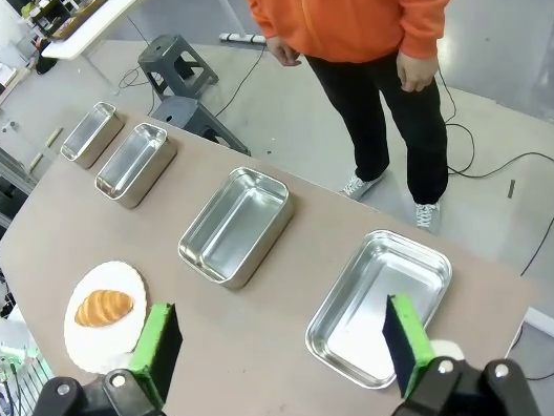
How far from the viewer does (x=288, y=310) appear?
1.739 feet

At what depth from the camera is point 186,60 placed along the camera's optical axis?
2497 mm

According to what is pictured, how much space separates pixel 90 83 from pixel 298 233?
3.365 meters

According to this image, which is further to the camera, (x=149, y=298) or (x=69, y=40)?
(x=69, y=40)

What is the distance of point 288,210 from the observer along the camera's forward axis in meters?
0.575

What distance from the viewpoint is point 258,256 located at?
22.21 inches

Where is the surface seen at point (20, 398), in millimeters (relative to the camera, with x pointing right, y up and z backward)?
(-706, -534, -785)

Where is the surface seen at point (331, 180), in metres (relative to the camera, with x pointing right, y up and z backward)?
(0.243, 0.124, -1.686)

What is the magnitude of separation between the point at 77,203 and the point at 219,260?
48.1 centimetres

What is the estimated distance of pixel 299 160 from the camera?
1.807 meters

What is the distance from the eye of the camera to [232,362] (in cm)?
51.9

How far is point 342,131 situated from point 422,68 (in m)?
1.094

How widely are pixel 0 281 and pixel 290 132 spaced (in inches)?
82.25

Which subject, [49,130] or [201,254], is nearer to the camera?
[201,254]

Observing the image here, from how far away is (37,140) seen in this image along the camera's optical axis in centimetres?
306.5

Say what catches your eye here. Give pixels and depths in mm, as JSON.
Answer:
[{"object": "croissant", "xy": [105, 308], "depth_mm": 609}]

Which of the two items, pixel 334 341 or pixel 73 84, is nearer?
pixel 334 341

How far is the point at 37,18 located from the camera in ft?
10.398
